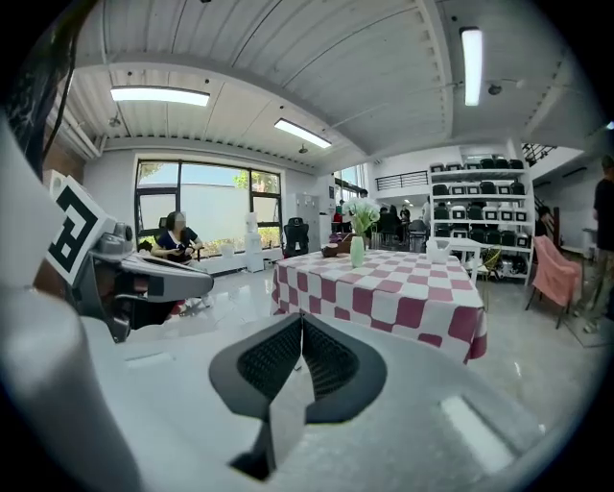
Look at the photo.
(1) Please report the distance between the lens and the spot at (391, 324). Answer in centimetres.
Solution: 33.1 centimetres
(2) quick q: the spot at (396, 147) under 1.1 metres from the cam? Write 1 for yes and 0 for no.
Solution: 0
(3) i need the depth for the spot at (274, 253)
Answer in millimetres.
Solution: 3533 millimetres
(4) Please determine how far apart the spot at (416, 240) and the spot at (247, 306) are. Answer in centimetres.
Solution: 394.9 centimetres
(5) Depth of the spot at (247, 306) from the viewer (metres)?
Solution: 1.709 metres
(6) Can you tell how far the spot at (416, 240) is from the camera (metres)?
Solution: 3.120 metres
